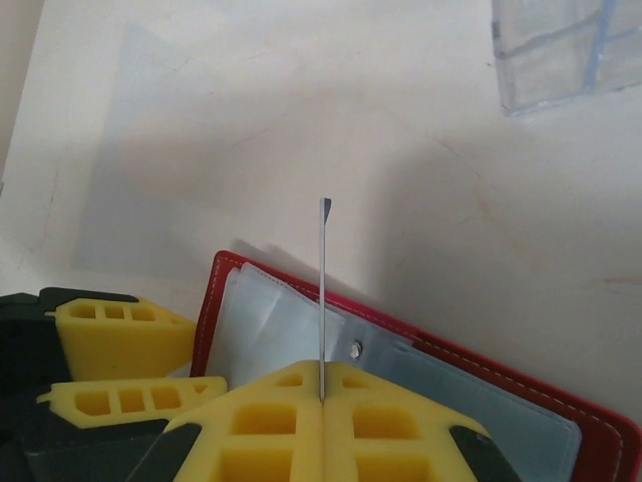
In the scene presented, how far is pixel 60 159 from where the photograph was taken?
37.1cm

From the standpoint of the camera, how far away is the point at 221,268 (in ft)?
0.600

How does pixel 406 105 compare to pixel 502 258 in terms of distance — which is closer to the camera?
pixel 502 258

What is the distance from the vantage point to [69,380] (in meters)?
0.162

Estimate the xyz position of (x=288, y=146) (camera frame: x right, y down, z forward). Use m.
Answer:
(-0.014, -0.043, 0.180)

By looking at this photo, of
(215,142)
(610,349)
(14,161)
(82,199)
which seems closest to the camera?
(610,349)

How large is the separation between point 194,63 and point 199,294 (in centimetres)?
14.5

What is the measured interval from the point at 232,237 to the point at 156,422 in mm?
92

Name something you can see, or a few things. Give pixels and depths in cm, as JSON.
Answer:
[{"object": "holder", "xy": [563, 403], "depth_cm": 10.0}]

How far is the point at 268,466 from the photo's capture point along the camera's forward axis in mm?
60

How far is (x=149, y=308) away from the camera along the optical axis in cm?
18.4

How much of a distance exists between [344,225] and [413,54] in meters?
0.069

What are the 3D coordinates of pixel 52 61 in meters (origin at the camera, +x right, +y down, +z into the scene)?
(-0.298, -0.200, 0.436)

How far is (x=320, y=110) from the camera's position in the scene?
6.73 inches

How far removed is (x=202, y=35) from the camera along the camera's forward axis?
243mm

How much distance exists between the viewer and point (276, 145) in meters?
0.185

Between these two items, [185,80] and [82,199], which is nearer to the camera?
[185,80]

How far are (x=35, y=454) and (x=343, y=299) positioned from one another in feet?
0.332
